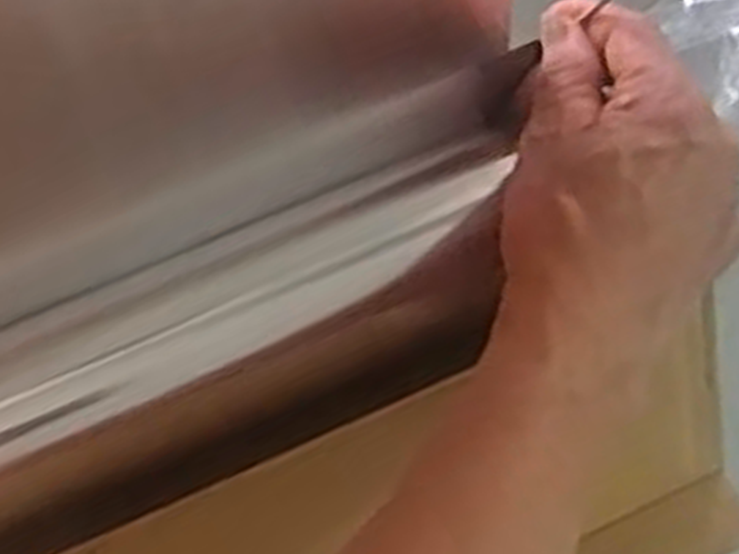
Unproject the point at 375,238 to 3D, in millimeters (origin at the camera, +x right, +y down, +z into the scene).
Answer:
(1, -16, 511)

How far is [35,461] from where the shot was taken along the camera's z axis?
473 millimetres

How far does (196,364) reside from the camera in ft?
1.609

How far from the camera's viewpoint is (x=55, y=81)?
395 millimetres

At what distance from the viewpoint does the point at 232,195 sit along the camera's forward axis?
0.500m

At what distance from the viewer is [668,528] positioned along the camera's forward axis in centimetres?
53.9

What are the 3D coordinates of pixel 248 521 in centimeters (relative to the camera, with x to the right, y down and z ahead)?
(-4.5, 8.7, 45.0)

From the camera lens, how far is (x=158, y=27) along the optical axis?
1.314ft

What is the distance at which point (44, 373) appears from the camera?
1.567ft

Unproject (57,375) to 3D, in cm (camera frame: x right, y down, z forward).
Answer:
(-12.2, 3.8, 47.9)

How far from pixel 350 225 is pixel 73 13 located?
167mm

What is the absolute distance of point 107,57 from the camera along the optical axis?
39.6cm

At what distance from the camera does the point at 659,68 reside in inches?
17.93
